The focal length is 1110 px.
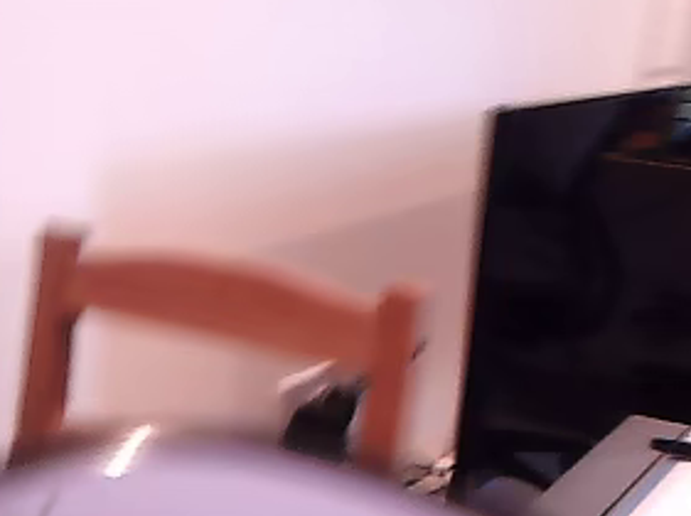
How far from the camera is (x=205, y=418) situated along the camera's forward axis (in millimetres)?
1095

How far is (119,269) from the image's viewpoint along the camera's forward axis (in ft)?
2.58

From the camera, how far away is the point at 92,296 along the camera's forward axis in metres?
0.80

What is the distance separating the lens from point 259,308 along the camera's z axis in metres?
0.74

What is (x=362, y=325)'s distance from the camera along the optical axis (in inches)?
27.85
